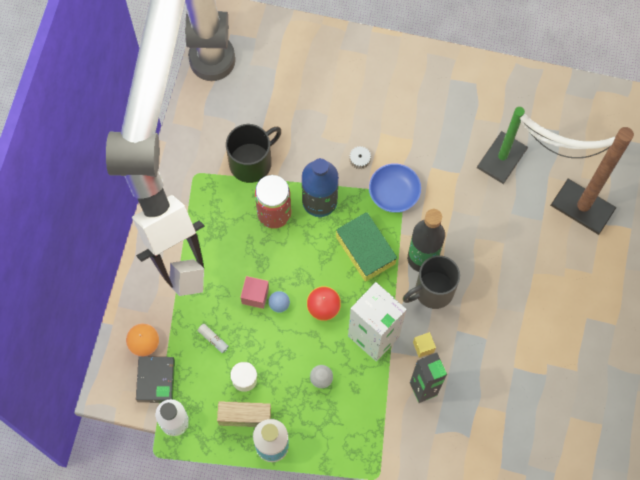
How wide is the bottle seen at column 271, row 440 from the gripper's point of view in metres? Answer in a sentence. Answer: Measured across, the bottle seen at column 271, row 440 comes to 0.06 m.
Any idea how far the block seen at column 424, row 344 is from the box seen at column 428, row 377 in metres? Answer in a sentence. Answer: The block seen at column 424, row 344 and the box seen at column 428, row 377 sit about 0.17 m from each other.
